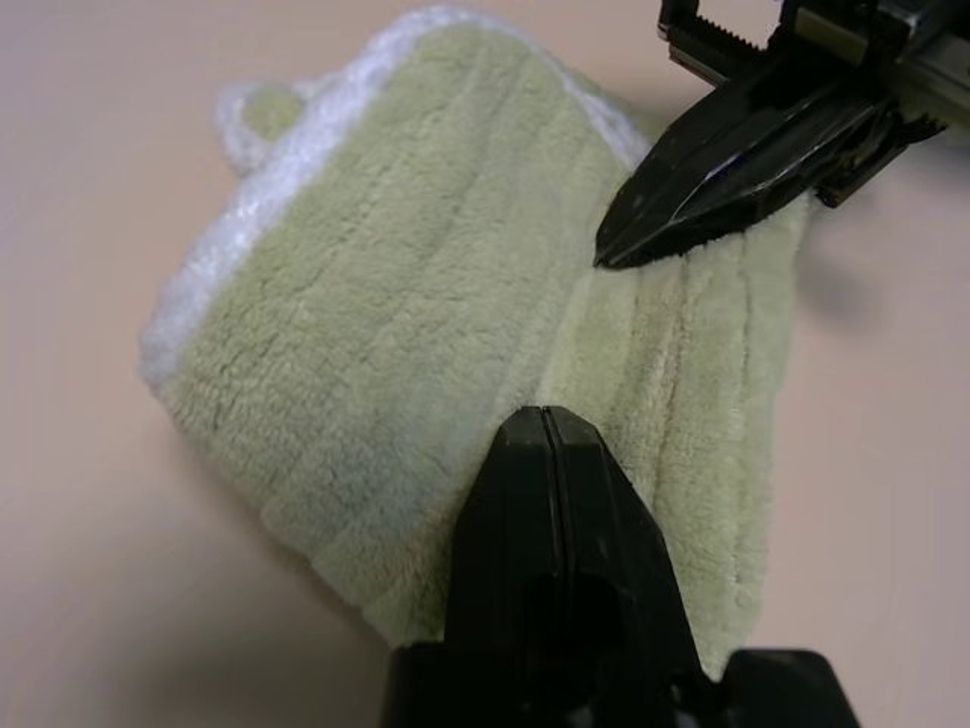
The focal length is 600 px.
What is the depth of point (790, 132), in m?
0.152
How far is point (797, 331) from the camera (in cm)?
16.7
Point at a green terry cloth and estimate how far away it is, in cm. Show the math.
Location: (391, 287)
Endpoints: (162, 294), (780, 368)
Size in the image = sqrt((780 - 162)**2 + (368 - 294)**2) = 622 px
True size ~ 13.2 cm
Depth = focal length * true size / size in the image = 600 * 13.2 / 622 = 12.7 cm
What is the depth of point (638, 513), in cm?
8.8
